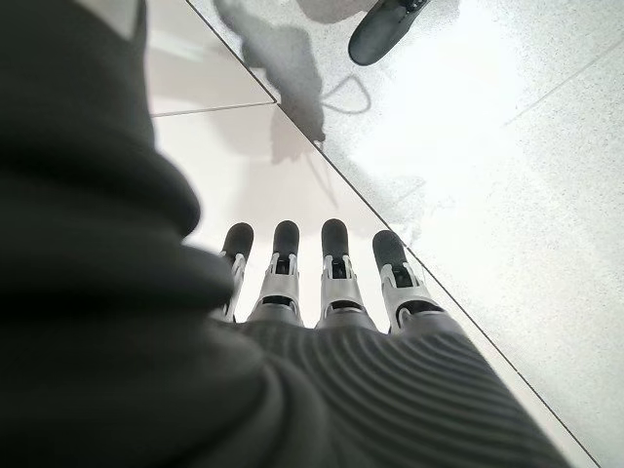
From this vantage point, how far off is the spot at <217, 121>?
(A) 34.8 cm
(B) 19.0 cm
A
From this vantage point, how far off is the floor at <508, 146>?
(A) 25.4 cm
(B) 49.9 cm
B
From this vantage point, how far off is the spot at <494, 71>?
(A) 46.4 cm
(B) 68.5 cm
A
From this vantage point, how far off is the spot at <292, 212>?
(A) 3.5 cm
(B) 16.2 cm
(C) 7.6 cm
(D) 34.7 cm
D
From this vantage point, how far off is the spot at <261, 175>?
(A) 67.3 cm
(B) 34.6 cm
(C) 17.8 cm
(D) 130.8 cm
B
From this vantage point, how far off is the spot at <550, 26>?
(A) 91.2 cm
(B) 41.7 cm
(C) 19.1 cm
B
